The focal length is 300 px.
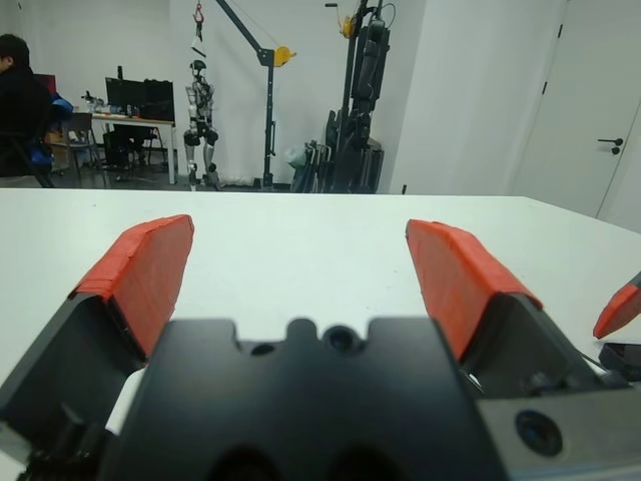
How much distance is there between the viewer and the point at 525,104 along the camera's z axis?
6.273 feet

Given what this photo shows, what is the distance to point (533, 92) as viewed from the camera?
1887 millimetres

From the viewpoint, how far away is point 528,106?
1.920 meters

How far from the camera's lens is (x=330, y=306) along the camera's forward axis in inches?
11.03

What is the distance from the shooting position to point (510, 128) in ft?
6.452

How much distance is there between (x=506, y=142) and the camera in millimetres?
2001

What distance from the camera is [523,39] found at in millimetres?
1752

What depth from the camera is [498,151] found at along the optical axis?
79.73 inches

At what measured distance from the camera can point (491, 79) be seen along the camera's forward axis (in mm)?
1834
